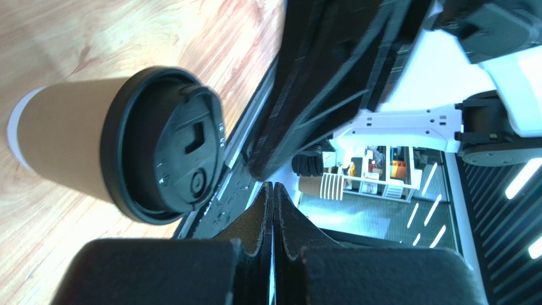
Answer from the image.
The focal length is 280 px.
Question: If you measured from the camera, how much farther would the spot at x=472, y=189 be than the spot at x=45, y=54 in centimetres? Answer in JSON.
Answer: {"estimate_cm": 381.4}

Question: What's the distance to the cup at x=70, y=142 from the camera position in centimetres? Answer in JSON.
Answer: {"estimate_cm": 13.3}

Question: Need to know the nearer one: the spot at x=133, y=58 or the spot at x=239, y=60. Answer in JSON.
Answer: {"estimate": "spot at x=133, y=58"}

